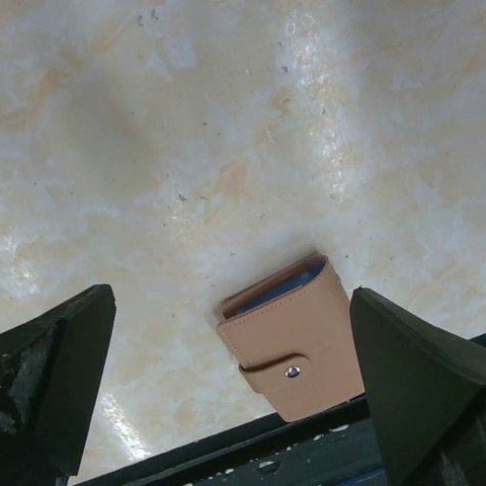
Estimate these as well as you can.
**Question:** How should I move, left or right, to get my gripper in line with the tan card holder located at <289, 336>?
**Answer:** right

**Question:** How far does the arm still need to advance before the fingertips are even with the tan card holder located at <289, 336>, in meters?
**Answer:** approximately 0.046 metres

